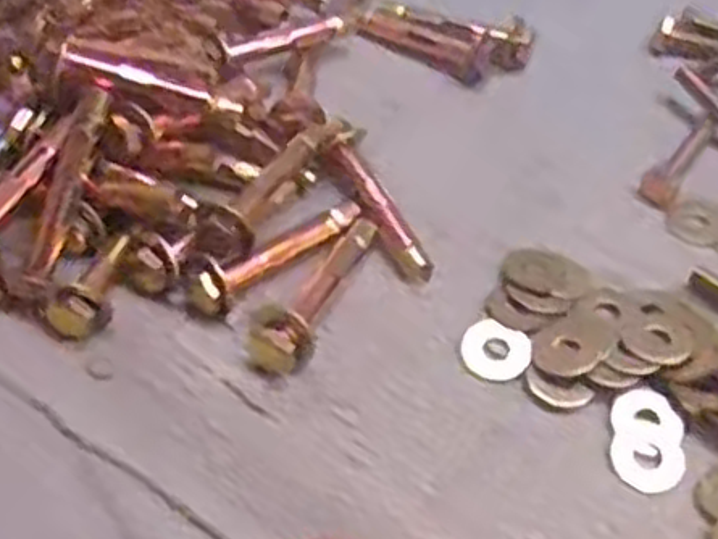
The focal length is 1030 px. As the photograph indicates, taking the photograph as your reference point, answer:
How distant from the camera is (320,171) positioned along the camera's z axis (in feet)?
1.16

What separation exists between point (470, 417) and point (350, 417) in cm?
3.6

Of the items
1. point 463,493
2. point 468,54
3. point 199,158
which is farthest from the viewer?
point 468,54

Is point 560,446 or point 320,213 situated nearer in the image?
point 560,446

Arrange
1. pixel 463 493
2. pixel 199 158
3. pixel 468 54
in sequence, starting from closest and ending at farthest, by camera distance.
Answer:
pixel 463 493 → pixel 199 158 → pixel 468 54

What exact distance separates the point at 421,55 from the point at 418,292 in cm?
11.9

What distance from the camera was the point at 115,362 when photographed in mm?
299

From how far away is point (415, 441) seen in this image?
0.29 meters

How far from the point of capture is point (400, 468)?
28.7 cm

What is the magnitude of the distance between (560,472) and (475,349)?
0.151 ft

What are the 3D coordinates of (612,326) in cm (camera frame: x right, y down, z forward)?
(7.9, 1.8, 32.5)

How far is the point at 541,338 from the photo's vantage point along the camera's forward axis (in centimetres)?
32.4

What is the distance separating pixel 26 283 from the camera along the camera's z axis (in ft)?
1.00

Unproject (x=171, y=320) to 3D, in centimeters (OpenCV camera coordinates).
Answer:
(-5.6, 1.5, 30.9)

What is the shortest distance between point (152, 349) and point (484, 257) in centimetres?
11.4

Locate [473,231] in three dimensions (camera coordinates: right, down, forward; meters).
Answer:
(0.039, -0.013, 0.348)

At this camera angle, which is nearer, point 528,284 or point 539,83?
point 528,284

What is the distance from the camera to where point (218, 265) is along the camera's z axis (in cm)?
30.9

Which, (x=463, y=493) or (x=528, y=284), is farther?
(x=528, y=284)

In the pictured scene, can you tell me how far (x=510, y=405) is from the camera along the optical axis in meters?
0.31

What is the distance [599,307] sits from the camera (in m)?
0.33

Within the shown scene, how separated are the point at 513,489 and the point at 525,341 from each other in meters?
0.05

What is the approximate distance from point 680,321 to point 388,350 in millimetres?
94
